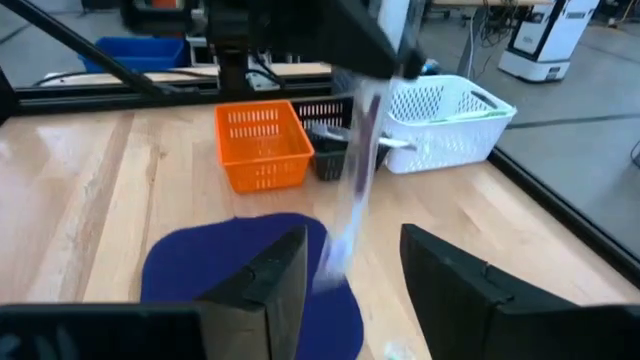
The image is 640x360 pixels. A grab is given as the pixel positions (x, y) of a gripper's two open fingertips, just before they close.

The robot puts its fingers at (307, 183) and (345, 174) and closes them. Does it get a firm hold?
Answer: No

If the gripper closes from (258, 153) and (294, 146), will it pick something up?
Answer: No

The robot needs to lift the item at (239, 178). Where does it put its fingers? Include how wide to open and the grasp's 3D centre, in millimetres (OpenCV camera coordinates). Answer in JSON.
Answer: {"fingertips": [[277, 141], [311, 134]], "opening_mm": 53, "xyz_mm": [-39, -64, 469]}

